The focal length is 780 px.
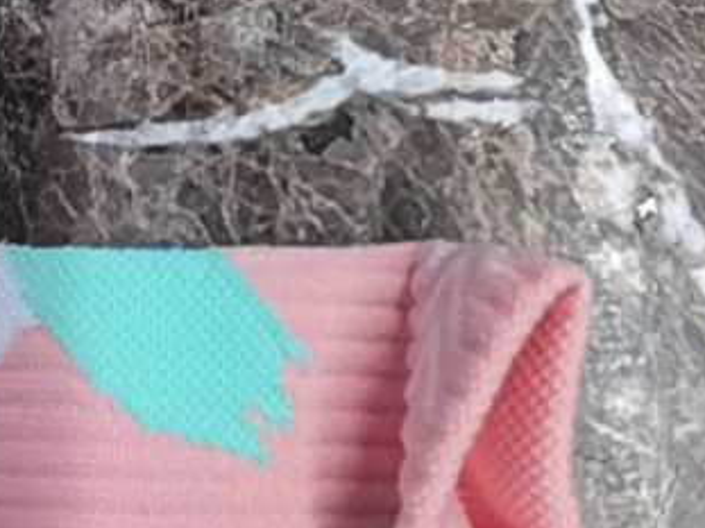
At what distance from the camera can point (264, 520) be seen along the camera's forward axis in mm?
100

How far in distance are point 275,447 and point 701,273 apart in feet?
0.231

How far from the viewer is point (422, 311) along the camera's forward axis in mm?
107

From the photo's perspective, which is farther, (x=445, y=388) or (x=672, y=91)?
(x=672, y=91)

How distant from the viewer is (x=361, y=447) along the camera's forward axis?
10.3cm

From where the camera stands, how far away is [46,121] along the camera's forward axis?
0.116 meters

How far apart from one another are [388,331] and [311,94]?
0.039 metres

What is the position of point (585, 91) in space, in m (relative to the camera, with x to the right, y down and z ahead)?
(0.038, -0.028, 0.120)

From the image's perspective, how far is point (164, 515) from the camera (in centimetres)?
9.9

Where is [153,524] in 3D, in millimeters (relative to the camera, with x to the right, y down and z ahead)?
(-27, 34, 98)

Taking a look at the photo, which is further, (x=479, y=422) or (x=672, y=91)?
(x=672, y=91)

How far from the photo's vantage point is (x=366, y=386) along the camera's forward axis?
0.345ft

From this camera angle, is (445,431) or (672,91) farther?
(672,91)

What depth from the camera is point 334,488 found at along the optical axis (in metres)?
0.102

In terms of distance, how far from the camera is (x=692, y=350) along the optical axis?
111mm

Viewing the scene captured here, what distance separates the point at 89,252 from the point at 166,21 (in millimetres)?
41

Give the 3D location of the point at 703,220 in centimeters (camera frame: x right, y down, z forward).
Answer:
(5.6, -0.7, 11.6)

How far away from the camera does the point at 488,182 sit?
4.57 inches

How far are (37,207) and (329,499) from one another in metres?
0.061

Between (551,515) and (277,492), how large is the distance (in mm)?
36

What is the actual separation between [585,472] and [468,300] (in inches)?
1.25
